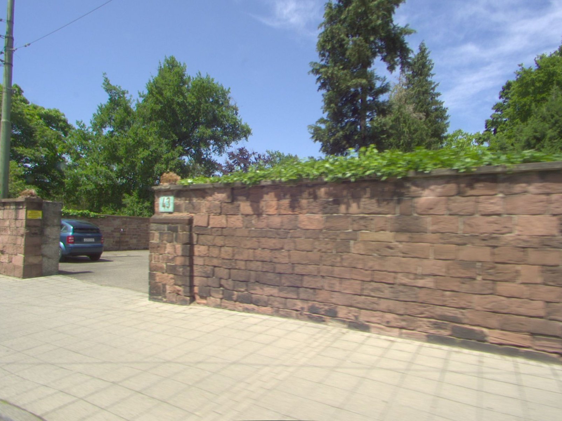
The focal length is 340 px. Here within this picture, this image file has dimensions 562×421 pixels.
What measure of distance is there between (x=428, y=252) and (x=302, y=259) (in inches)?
66.1

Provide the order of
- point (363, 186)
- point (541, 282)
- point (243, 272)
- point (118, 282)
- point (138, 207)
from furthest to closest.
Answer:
point (138, 207)
point (118, 282)
point (243, 272)
point (363, 186)
point (541, 282)

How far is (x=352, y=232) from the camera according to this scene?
4.61 meters

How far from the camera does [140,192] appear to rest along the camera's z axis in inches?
1164

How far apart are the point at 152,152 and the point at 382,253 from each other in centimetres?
2780

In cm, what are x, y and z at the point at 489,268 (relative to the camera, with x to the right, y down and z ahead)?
(228, 61, 380)

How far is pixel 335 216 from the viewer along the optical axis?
4755 mm

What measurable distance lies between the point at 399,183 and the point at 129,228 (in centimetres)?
1840

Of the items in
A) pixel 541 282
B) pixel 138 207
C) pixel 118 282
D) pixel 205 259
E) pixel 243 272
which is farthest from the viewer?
pixel 138 207

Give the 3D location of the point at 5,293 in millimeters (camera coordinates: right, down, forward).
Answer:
(-5578, 1617, 6851)

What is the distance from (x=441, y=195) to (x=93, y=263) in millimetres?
11938

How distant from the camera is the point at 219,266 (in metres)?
5.71

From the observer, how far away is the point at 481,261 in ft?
12.7

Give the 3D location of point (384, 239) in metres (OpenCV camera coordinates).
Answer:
(1.32, 0.35, 4.41)

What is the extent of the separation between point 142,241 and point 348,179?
60.1 ft

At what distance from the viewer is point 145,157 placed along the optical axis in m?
27.7

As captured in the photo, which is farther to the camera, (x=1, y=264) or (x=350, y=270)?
(x=1, y=264)

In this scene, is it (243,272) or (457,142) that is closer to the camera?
(243,272)

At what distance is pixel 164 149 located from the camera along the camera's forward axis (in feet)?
94.6

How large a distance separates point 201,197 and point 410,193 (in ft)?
11.3

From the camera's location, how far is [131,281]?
863cm

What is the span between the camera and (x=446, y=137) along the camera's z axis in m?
24.1

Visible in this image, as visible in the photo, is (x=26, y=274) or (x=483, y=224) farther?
(x=26, y=274)
